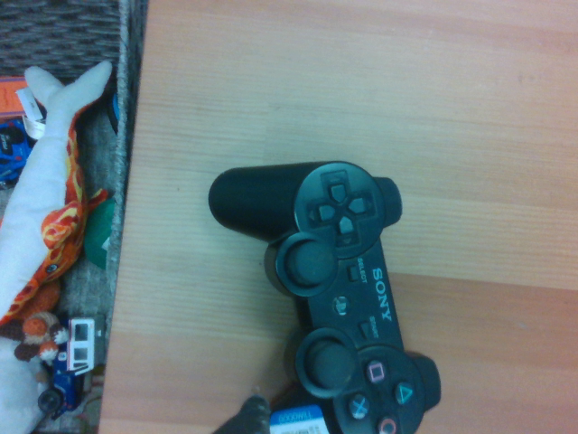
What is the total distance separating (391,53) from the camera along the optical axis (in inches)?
12.13

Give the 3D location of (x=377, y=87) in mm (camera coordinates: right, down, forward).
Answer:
(48, -69, 306)

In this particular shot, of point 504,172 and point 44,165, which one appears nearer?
point 504,172

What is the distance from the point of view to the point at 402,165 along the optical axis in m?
0.304

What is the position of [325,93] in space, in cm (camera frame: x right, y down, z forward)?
(1.9, -6.5, 30.4)

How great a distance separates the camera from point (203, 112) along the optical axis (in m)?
0.298

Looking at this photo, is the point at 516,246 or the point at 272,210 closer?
the point at 272,210

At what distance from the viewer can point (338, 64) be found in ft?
1.002

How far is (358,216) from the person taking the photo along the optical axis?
25.9 cm

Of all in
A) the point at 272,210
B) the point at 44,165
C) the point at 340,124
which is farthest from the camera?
the point at 44,165

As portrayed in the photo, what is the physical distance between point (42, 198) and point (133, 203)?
0.376 meters

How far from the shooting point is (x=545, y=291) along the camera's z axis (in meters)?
0.304

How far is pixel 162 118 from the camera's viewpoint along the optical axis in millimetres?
297

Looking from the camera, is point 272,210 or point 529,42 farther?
point 529,42

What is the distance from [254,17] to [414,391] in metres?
0.211

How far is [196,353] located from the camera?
288 millimetres

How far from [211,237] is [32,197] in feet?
1.330

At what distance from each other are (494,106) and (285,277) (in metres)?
0.160

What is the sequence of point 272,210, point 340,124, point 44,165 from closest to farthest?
point 272,210 → point 340,124 → point 44,165

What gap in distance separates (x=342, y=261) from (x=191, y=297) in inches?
3.41

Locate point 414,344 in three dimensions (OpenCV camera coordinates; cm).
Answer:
(6.6, 7.2, 29.6)

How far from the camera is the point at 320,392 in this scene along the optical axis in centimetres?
24.1
